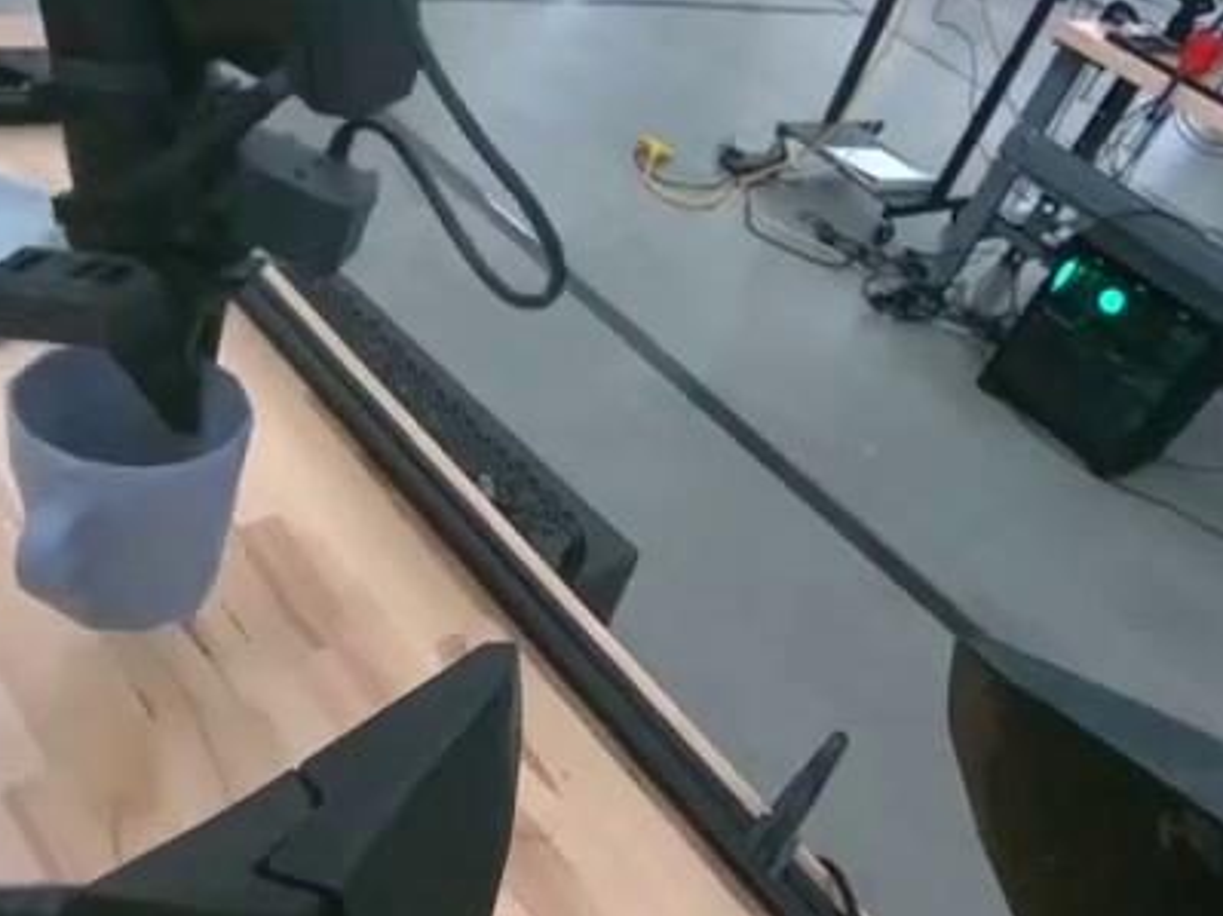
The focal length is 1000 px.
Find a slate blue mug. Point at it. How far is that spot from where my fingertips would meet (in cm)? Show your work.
Where the fingertips would meet: pixel (736, 674), depth: about 10.9 cm
Slate blue mug: pixel (130, 482), depth: about 36.2 cm
Ahead = object depth - fingertip depth = 36.2 - 10.9 = 25.3 cm
Right of the fingertips: about -19.7 cm
Down from the fingertips: about -2.7 cm
Straight-line distance = sqrt(ahead^2 + right^2 + down^2) = sqrt(25.3^2 + (-19.7)^2 + (-2.7)^2) = 32.2 cm
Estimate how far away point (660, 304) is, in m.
2.486
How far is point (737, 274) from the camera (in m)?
2.729
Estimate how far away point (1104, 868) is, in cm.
7.6
